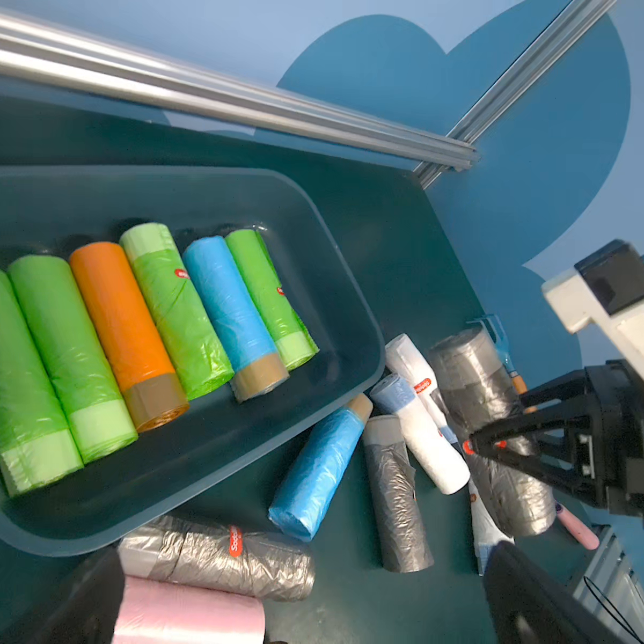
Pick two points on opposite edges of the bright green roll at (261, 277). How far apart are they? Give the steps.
Real size ≈ 14.2 cm
Opposite edges: (237, 230), (304, 363)
Size in the image = √((304 - 237)² + (363 - 230)²) = 149 px
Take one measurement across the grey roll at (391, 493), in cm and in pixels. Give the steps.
Real size ≈ 4.5 cm
Opposite edges: (371, 498), (414, 489)
Size in the image = √((414 - 371)² + (498 - 489)²) = 44 px
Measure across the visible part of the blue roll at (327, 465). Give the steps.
Real size ≈ 4.4 cm
Opposite edges: (300, 452), (343, 473)
Size in the image = √((343 - 300)² + (473 - 452)²) = 48 px
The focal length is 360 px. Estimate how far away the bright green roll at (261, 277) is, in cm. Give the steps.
Distance from the camera = focal length · real size / size in the image = 360 · 14.2 / 149 = 34.3 cm
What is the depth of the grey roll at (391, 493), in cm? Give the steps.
Distance from the camera = focal length · real size / size in the image = 360 · 4.5 / 44 = 36.8 cm
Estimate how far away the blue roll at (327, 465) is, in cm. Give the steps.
Distance from the camera = focal length · real size / size in the image = 360 · 4.4 / 48 = 33.0 cm
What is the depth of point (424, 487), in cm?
44.2
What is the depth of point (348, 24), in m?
0.419
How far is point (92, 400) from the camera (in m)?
0.251
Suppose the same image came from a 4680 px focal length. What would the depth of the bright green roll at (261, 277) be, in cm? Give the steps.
Distance from the camera = focal length · real size / size in the image = 4680 · 14.2 / 149 = 446.0 cm
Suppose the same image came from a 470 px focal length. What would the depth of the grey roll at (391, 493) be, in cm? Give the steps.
Distance from the camera = focal length · real size / size in the image = 470 · 4.5 / 44 = 48.1 cm
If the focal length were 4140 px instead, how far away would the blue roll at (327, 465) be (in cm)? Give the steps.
Distance from the camera = focal length · real size / size in the image = 4140 · 4.4 / 48 = 379.5 cm
